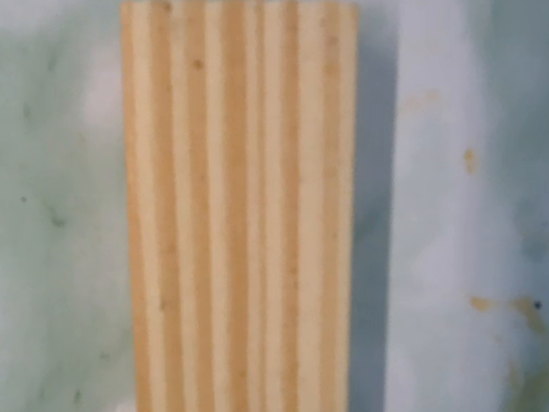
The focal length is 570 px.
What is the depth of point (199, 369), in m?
0.07
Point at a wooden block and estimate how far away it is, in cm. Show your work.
Location: (241, 71)
Edges: (130, 245), (350, 243)
Size in the image = sqrt((350 - 130)^2 + (245 - 243)^2) = 220 px
Actual size: about 2.8 cm
Depth = focal length * actual size / size in the image = 570 * 2.8 / 220 = 7.3 cm
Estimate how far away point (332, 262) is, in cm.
7.3
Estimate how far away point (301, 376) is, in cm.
7.5
